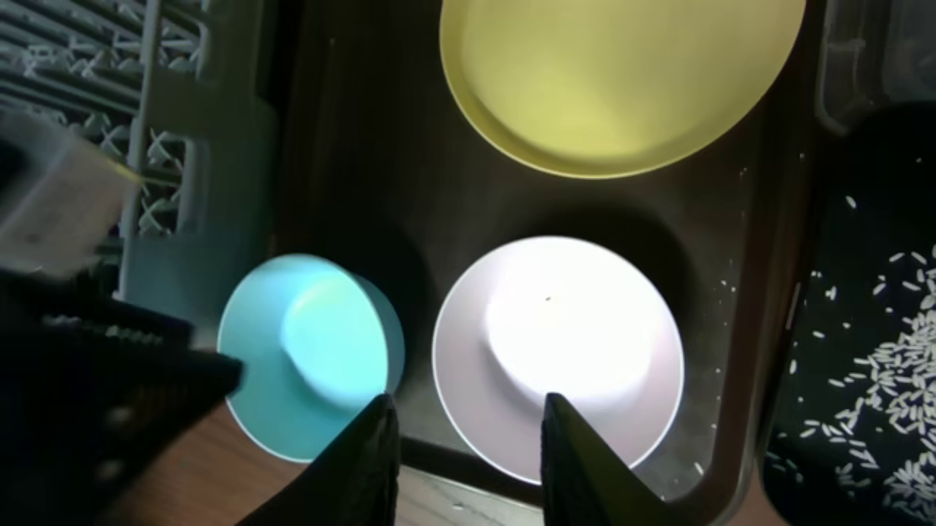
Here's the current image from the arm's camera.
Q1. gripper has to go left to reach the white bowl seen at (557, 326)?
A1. nope

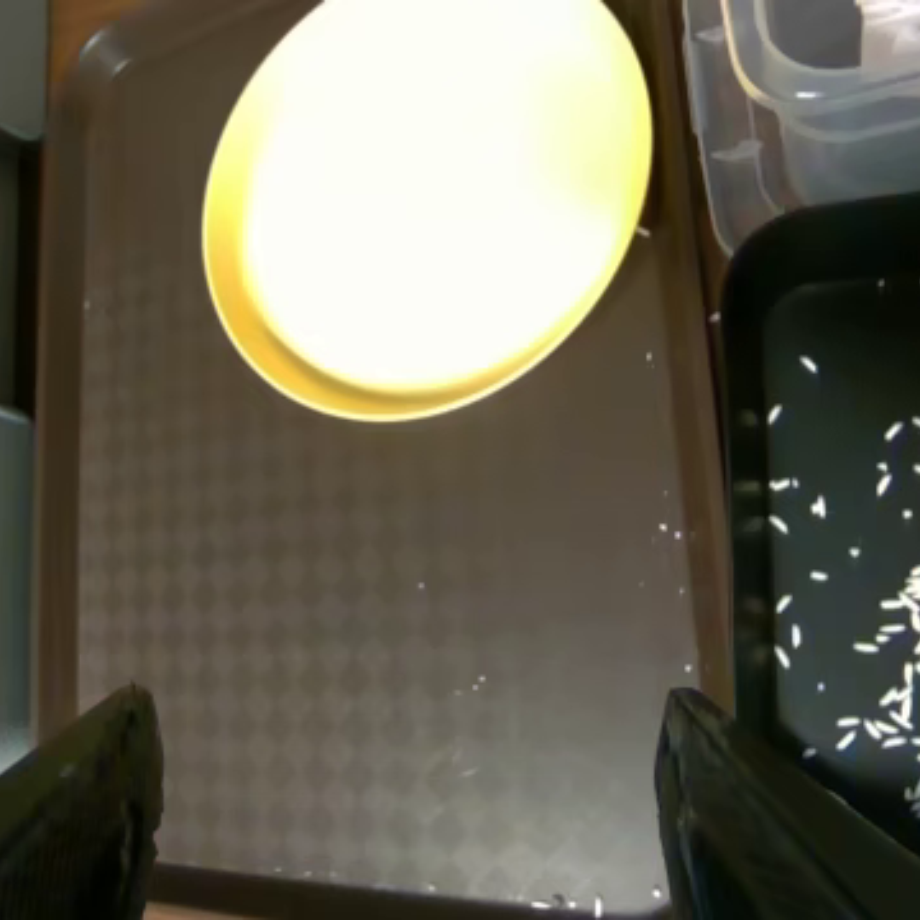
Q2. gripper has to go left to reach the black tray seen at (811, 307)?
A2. nope

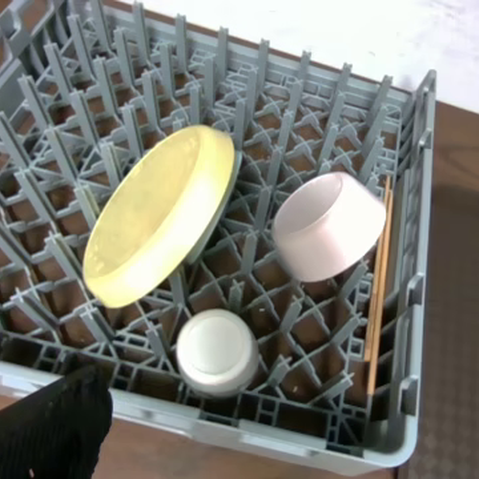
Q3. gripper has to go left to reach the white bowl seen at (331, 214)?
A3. nope

